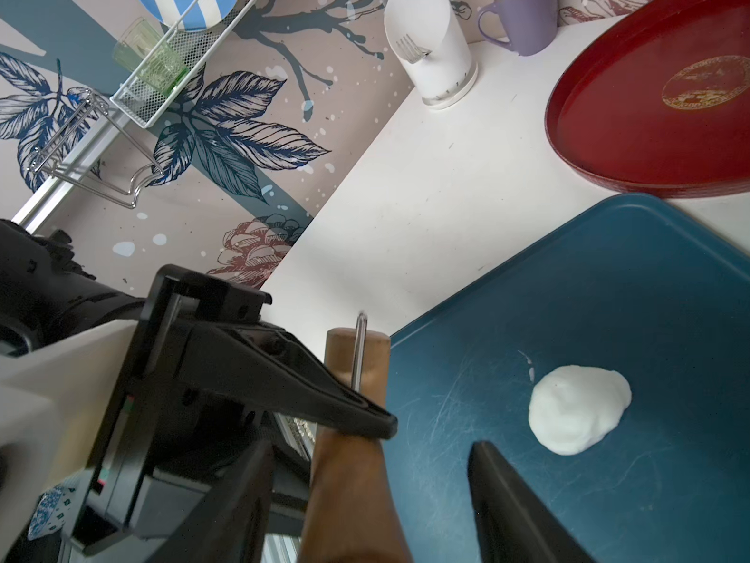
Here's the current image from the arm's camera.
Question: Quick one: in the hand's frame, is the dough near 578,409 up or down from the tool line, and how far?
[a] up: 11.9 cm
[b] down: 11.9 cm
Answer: b

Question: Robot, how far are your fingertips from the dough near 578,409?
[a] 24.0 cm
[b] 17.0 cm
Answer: a

